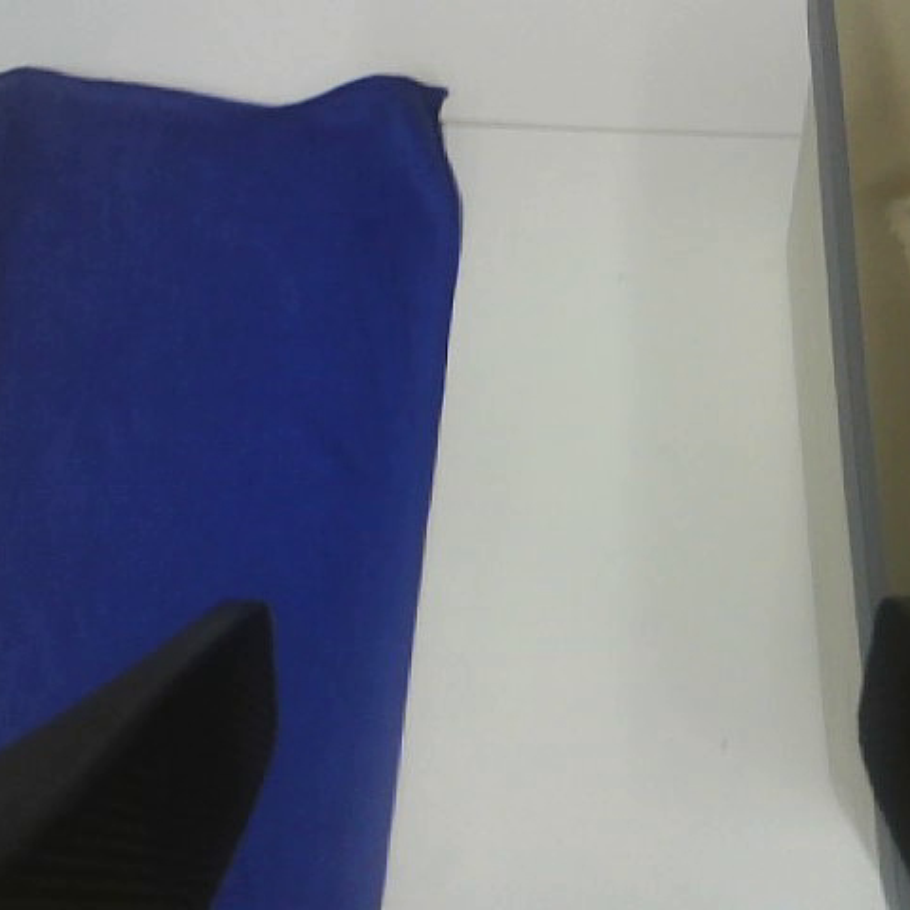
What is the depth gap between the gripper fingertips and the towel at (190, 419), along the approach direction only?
Approximately 370 mm

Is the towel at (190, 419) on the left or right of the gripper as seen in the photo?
Left

